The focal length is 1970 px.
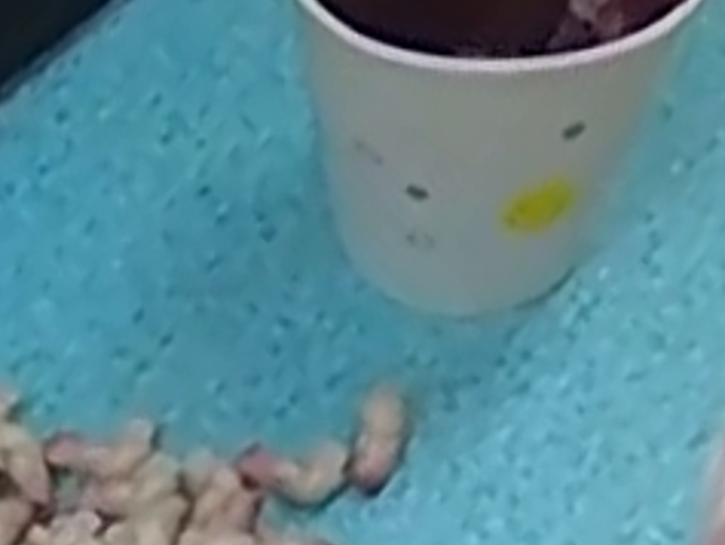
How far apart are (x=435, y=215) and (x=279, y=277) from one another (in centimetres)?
4.7

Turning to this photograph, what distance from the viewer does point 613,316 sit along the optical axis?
1.258ft

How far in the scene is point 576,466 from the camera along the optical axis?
36.5 centimetres

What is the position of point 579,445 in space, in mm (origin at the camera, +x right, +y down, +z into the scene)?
(41, 32, 368)

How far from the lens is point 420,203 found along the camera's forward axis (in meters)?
0.348

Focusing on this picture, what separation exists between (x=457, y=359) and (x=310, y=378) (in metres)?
0.029

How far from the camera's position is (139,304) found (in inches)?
15.04

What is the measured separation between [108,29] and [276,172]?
5.0 centimetres

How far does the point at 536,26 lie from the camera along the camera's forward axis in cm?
38.2

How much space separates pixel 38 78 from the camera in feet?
1.350

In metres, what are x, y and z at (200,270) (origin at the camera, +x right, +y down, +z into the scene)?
(-0.032, 0.000, 0.387)

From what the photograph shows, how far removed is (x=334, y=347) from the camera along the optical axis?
1.236ft

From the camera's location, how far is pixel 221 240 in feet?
1.284

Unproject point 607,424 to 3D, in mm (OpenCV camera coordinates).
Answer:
(46, 29, 370)

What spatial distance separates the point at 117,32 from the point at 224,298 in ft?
0.230

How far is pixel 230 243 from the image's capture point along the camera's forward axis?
0.391 m
